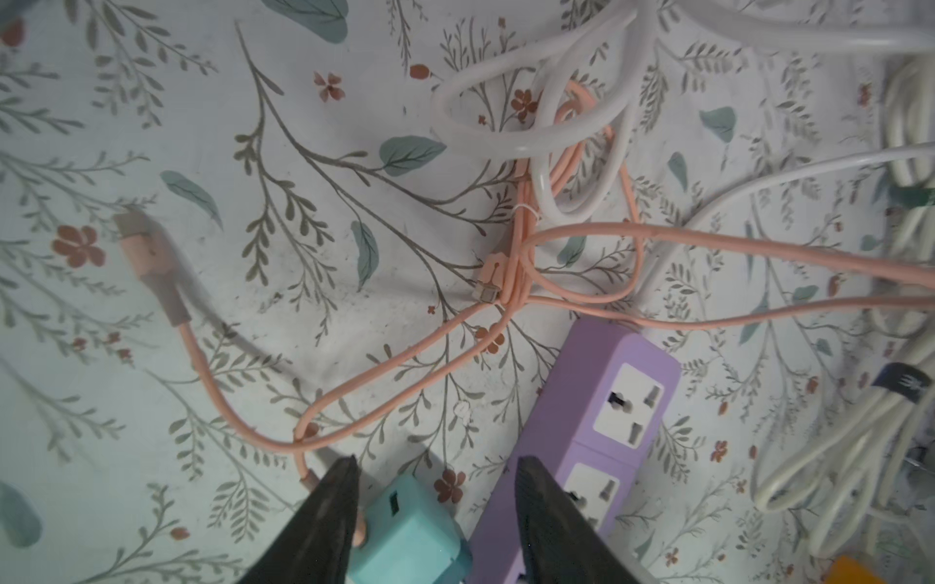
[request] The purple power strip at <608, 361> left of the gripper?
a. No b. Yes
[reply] a. No
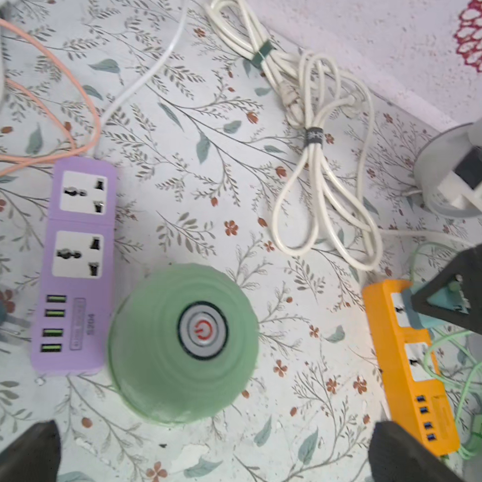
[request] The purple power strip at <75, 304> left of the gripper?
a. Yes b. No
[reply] a. Yes
